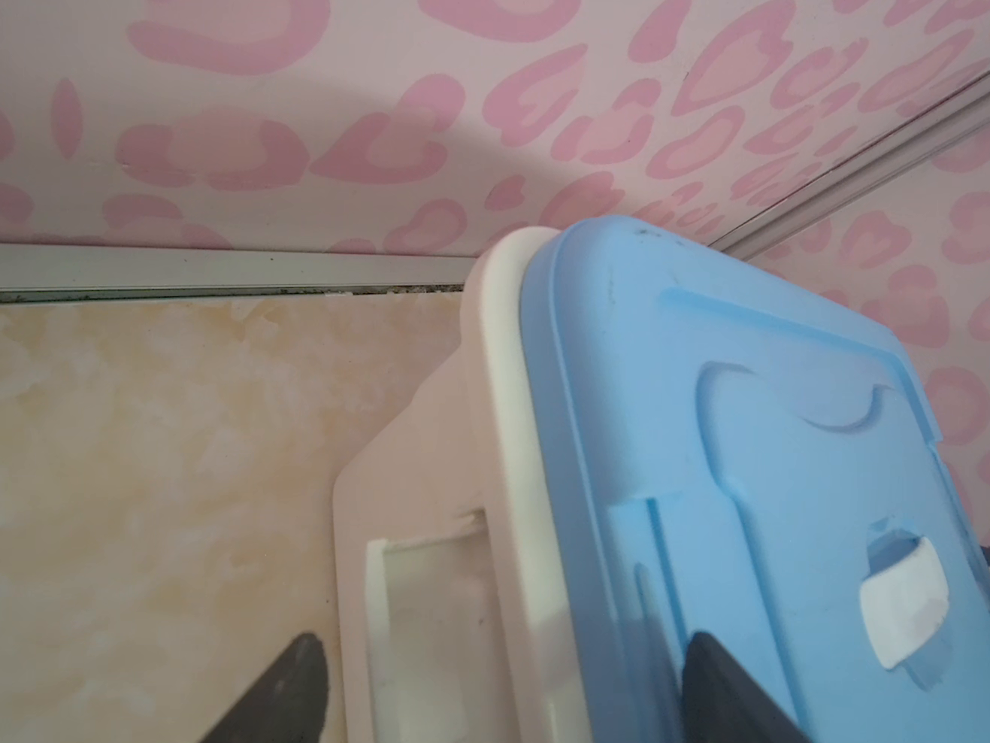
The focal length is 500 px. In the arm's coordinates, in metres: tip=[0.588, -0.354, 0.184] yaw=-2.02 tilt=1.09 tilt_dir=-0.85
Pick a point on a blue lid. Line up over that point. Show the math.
Blue lid: pixel (770, 470)
Going straight down, the gripper lands at: (249, 664)
Error right in the picture ~ 0.088 m
Error up in the picture ~ 0.047 m
Picture right, in the arm's axes = (cos(yaw), sin(yaw)) = (cos(-2.02), sin(-2.02)) = (-0.434, -0.901)
Picture up, in the arm's axes = (-sin(yaw), cos(yaw)) = (0.901, -0.434)
Move = error right * picture right + error up * picture up = 0.088 * (-0.434, -0.901) + 0.047 * (0.901, -0.434) = (0.004, -0.100) m
New position = tip + move = (0.588, -0.354) + (0.004, -0.100) = (0.592, -0.454) m
Distance to move = sqrt(0.004**2 + (-0.100)**2) = 0.100 m
Lined up before the move (within 0.02 m)? 0.100 >= 0.02, so no
